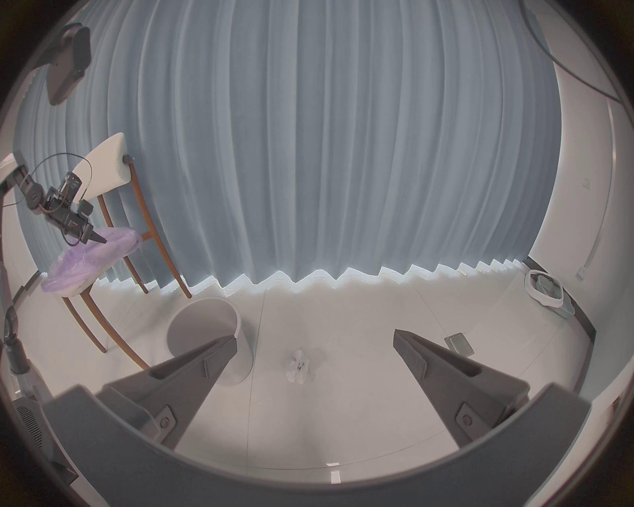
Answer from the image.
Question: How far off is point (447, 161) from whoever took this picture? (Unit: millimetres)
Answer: Close to 550 millimetres.

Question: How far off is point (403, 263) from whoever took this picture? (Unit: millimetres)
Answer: Close to 839 millimetres.

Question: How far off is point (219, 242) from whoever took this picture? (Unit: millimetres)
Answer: Close to 697 millimetres.

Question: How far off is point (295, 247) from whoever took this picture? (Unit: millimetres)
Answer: Close to 719 millimetres.

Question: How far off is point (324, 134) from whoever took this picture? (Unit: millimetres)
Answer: Close to 527 millimetres.

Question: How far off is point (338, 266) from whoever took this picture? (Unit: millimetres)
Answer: Close to 804 millimetres.

